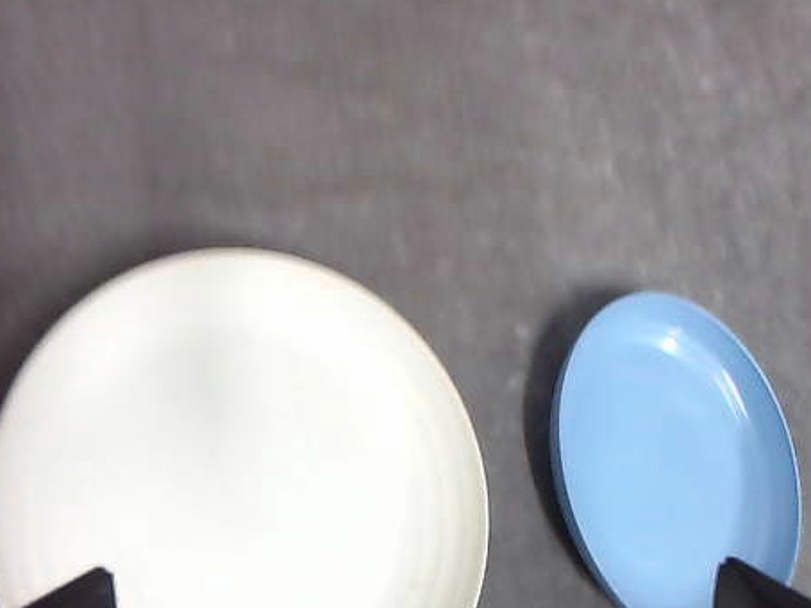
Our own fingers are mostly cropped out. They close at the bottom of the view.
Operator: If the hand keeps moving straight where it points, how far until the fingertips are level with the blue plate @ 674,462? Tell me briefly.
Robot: That'd be 32.8 cm.
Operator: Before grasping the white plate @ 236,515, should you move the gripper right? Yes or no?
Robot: no
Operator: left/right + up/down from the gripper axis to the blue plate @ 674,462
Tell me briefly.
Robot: The gripper should go 14.9 cm right and 13.6 cm down.
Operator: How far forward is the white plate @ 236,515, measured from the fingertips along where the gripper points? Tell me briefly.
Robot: Around 18.4 cm forward.
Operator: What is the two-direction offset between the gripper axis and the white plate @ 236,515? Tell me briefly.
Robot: It's 7.5 cm left and 9.1 cm down.
